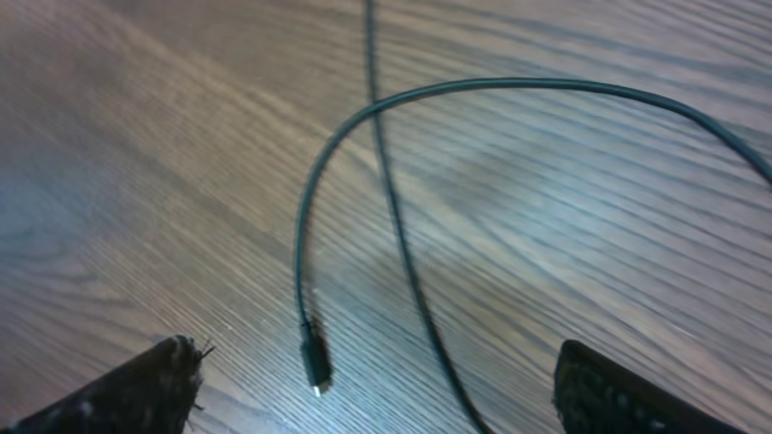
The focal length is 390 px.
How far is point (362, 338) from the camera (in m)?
0.220
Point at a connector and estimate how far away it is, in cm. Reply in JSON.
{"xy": [311, 349], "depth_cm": 22.2}
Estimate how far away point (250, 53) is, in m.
0.237
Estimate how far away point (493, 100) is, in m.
0.204
